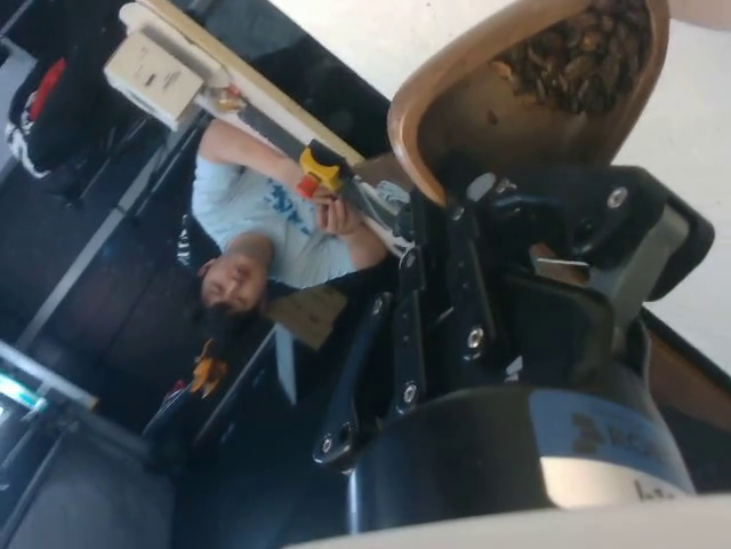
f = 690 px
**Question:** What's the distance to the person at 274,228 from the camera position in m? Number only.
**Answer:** 1.97

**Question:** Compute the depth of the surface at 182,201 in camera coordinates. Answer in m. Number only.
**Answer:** 4.58

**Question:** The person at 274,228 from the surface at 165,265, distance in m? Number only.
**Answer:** 2.89

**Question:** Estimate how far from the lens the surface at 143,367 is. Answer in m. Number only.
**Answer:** 4.70

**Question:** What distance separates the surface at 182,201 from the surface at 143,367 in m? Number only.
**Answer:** 1.15

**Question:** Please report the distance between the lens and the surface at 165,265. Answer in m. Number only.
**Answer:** 4.64

